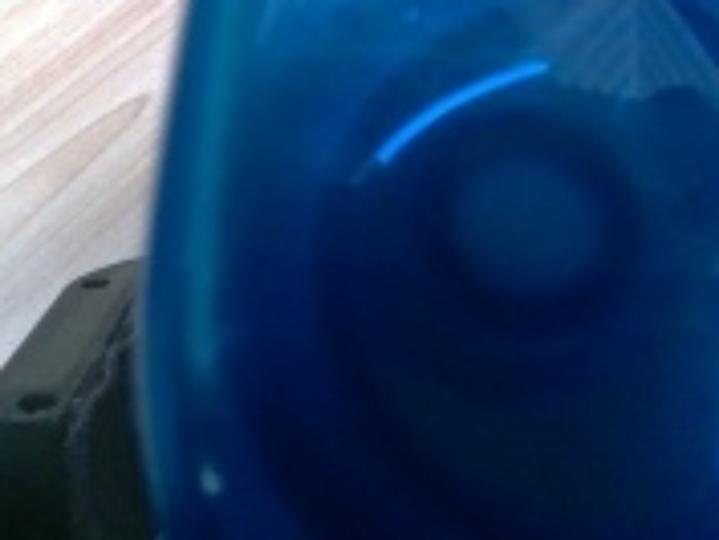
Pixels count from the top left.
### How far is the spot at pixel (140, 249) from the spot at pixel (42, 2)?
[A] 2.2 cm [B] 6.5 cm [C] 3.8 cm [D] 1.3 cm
[B]

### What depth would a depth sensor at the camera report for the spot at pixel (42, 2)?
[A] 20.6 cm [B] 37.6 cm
[A]

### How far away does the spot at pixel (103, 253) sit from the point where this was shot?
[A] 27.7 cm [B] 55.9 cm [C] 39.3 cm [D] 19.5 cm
[D]

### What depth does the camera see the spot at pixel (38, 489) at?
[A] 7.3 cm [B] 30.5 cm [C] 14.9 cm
[A]

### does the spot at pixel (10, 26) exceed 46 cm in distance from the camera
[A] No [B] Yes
[A]

